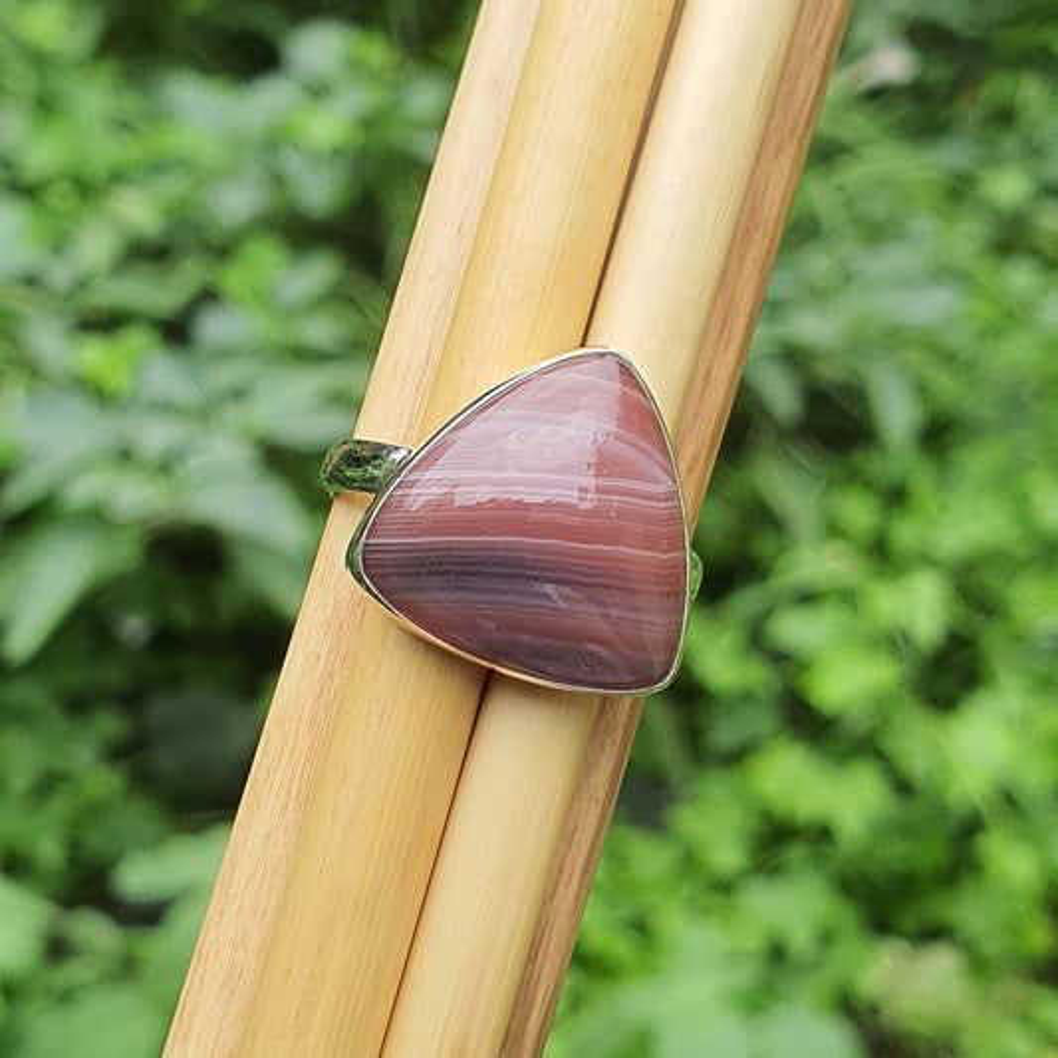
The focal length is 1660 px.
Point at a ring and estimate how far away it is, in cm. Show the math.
Pixel: (536, 530)
Edges: (326, 459), (695, 586)
Apparent size = sqrt((695 - 326)^2 + (586 - 459)^2) = 390 px
Actual size ≈ 2.3 cm
Depth = focal length * actual size / apparent size = 1660 * 2.3 / 390 = 9.8 cm
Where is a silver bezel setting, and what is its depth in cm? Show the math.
Pixel: (421, 449)
Edges: (489, 390), (552, 687)
Apparent size = sqrt((552 - 489)^2 + (687 - 390)^2) = 304 px
Actual size ≈ 1.8 cm
Depth = focal length * actual size / apparent size = 1660 * 1.8 / 304 = 9.8 cm
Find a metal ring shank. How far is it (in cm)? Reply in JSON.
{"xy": [360, 465], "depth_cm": 10.1}
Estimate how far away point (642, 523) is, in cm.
9.6
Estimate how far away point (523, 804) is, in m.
0.10
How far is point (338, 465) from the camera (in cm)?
10.2
